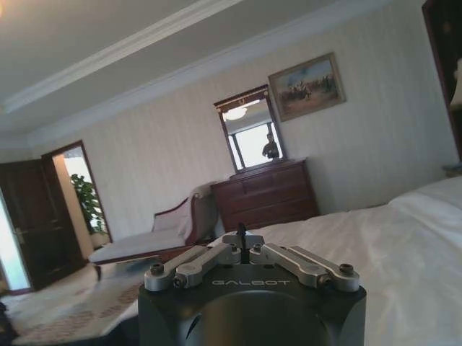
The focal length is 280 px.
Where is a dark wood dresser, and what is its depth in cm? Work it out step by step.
Pixel: (275, 194)
Endpoints: (219, 211), (311, 185)
Apparent size = √((311 - 219)² + (211 - 185)²) = 96 px
Physical size ≈ 113.2 cm
Distance from the camera = focal length × physical size / apparent size = 280 × 113.2 / 96 = 330.2 cm
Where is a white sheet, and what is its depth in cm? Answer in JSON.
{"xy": [406, 261], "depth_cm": 87.7}
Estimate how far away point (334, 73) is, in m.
3.34
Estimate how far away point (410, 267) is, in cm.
84.0
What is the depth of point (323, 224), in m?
1.51
